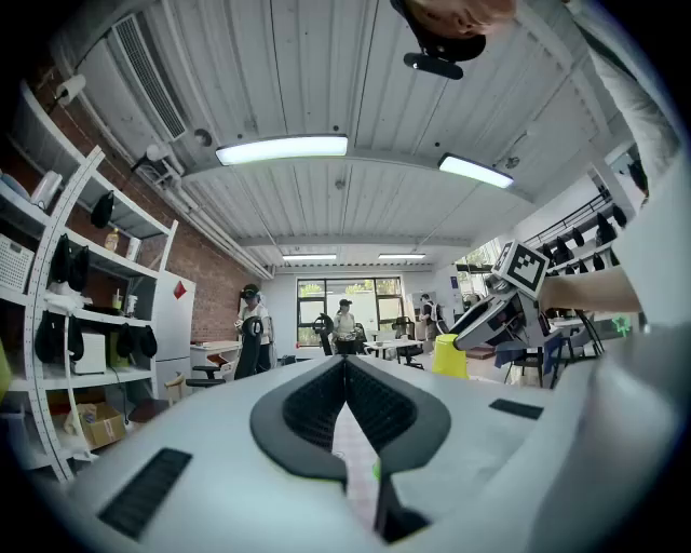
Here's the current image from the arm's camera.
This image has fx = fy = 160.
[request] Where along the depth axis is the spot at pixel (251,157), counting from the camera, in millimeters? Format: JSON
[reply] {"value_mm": 1180}
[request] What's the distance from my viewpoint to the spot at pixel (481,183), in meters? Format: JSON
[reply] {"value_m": 1.873}
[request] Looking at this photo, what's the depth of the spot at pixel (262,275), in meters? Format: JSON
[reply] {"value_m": 4.460}
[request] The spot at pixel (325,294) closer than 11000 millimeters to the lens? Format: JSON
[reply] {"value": true}
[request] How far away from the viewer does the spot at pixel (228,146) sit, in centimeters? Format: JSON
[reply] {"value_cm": 103.1}
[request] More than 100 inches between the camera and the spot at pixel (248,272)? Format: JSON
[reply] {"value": true}
